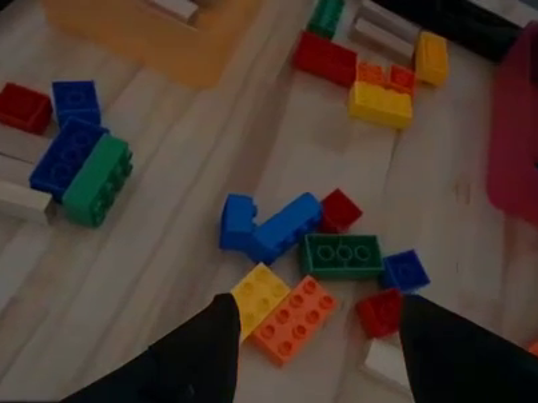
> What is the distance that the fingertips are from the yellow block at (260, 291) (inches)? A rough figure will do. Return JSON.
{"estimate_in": 8}
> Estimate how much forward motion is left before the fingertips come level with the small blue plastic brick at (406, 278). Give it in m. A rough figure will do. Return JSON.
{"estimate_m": 0.23}
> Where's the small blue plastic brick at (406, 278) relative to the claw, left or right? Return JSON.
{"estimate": "right"}
